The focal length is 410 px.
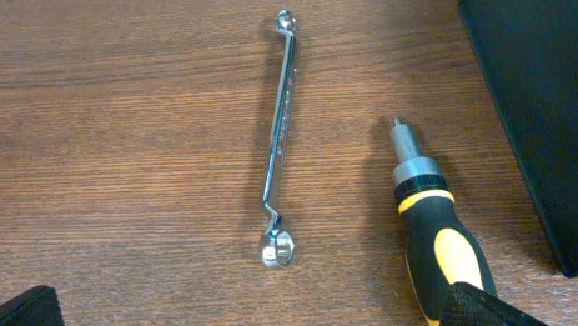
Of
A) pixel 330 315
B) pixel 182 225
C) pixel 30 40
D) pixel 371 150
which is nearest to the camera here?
pixel 330 315

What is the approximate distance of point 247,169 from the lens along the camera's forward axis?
0.715 feet

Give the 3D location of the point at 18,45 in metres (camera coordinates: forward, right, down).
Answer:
(0.267, -0.190, -0.082)

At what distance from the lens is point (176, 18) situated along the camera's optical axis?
278mm

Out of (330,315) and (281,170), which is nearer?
(330,315)

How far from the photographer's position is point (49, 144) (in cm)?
22.7

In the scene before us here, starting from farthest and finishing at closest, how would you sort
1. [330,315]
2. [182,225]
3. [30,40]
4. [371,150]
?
[30,40] > [371,150] > [182,225] > [330,315]

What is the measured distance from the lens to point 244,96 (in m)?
0.24

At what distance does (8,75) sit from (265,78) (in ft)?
0.57

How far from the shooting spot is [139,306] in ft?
0.60

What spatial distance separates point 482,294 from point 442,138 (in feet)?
0.50

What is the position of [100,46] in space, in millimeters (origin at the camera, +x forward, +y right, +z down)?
(265, -128, -79)

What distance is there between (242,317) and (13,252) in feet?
0.40

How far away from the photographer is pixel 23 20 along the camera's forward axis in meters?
0.28

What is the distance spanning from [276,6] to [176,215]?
0.536 feet

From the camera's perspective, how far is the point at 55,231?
20.0 centimetres

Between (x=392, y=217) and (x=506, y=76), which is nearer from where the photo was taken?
(x=392, y=217)

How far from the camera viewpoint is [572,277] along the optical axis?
19.1 cm

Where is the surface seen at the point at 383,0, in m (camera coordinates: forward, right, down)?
(0.282, 0.064, -0.111)

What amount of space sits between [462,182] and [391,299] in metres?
0.07

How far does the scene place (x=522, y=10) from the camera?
0.22m

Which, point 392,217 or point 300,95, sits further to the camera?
point 300,95

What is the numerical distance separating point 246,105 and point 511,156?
145mm
